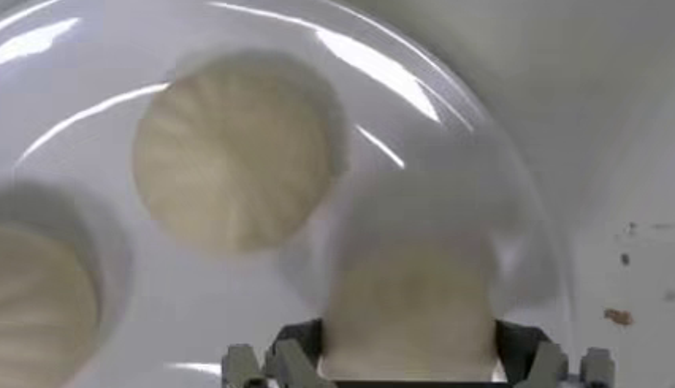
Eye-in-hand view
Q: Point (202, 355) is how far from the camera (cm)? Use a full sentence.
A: Point (202, 355) appears at a camera distance of 24.2 centimeters.
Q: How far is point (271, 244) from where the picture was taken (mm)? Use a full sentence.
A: Seen from the camera, point (271, 244) lies at a depth of 228 millimeters.
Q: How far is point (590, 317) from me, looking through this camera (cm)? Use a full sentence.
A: Relative to the camera, point (590, 317) sits at a depth of 25.1 centimeters.
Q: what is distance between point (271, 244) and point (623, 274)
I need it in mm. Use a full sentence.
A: The estimated distance from point (623, 274) to point (271, 244) is 177 millimeters.
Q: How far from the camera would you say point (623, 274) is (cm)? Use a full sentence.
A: Point (623, 274) appears at a camera distance of 25.5 centimeters.
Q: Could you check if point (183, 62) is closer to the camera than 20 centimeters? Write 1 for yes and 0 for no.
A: 0
